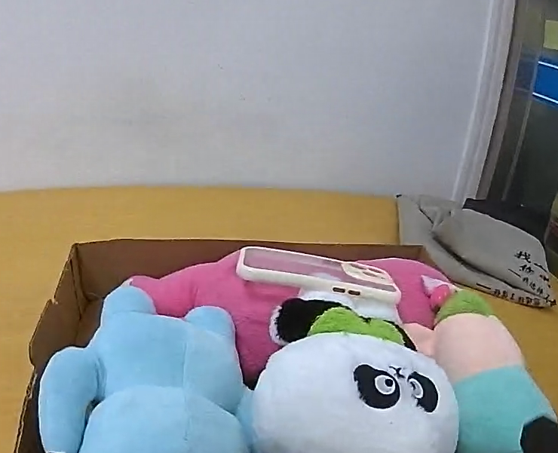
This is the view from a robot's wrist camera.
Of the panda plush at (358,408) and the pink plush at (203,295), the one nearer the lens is the panda plush.
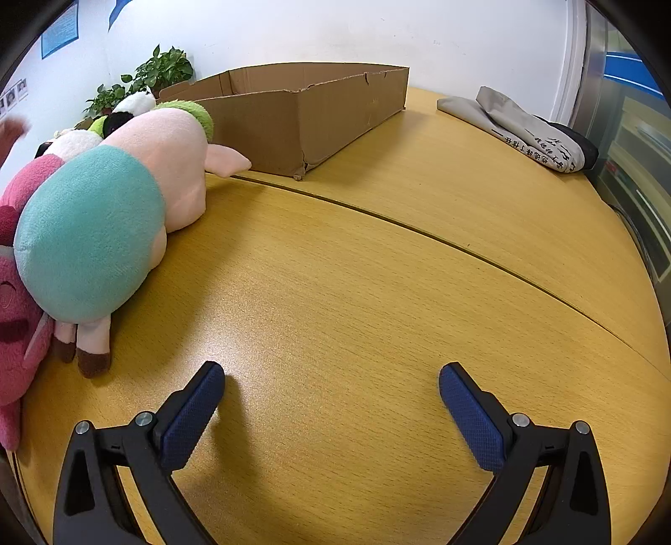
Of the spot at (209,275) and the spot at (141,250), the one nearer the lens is the spot at (141,250).
